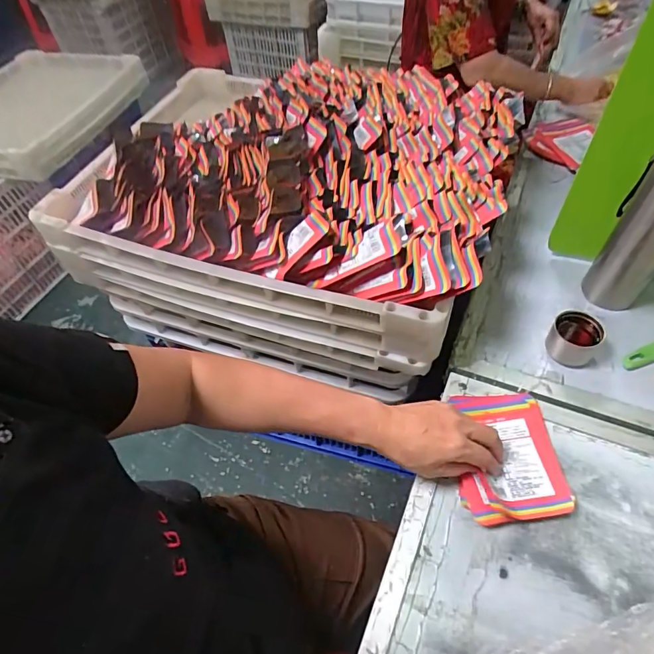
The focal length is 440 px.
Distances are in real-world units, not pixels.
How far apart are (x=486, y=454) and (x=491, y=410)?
8.6 cm

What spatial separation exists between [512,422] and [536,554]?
0.474 ft

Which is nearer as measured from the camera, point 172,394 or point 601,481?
point 172,394

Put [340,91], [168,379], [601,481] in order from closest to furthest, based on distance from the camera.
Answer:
1. [168,379]
2. [601,481]
3. [340,91]

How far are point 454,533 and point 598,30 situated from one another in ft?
4.062

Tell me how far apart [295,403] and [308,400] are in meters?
0.014

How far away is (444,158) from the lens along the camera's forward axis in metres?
0.643

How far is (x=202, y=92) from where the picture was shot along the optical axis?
92.5 centimetres

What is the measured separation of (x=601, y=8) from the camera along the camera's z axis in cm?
109.9

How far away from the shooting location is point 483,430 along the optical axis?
0.470m

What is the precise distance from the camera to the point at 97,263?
2.286 ft

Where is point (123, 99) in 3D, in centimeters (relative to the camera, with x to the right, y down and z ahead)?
(-69.8, -77.7, 149.0)

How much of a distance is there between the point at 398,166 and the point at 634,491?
51.4cm

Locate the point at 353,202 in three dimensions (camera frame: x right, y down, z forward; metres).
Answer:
(0.039, -0.182, 0.638)

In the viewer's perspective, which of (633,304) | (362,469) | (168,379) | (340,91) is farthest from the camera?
(362,469)

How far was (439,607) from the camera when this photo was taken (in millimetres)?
445

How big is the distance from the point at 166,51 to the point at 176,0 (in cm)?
31.2

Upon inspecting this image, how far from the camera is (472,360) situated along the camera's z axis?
617mm

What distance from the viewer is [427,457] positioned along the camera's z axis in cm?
45.5

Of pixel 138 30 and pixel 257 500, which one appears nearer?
pixel 257 500

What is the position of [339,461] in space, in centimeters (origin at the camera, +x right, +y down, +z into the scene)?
(3.3, 36.1, 116.9)

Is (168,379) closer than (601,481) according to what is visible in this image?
Yes

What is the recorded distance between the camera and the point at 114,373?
34.3cm
